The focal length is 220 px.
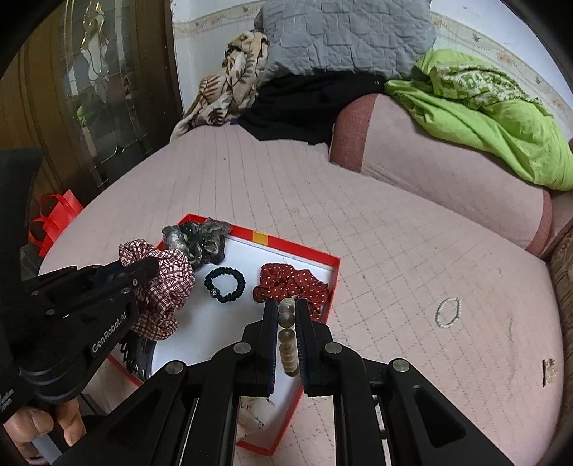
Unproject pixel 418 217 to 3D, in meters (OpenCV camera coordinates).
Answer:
(0.298, -0.065, 0.415)

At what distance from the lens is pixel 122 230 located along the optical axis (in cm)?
36.8

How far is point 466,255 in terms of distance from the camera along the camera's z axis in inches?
13.50

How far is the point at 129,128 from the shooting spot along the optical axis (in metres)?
0.722

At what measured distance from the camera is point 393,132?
0.452 m

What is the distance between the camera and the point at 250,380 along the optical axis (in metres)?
0.066

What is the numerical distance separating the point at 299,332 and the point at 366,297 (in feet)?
0.767

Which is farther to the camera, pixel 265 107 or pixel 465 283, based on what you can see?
pixel 265 107

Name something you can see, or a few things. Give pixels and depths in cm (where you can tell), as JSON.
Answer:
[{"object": "black hair tie", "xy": [225, 284]}, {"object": "pearl bead bracelet", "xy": [287, 337]}, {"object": "pink bolster", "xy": [448, 168], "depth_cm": 41.7}, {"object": "small gold clip", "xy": [549, 370]}, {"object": "clear bead bracelet", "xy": [448, 311]}]

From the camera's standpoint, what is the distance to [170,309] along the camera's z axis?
16.8 centimetres

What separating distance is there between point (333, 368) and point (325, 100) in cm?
64.7

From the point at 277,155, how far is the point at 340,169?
6.68 inches

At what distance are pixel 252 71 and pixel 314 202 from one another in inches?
20.72

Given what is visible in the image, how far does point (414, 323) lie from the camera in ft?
0.866

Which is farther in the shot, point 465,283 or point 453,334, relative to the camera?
point 465,283

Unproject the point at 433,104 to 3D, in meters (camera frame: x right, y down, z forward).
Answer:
(0.374, -0.355, 0.360)

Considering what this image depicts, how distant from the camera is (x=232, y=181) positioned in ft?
1.547

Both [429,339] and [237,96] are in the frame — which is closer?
[429,339]
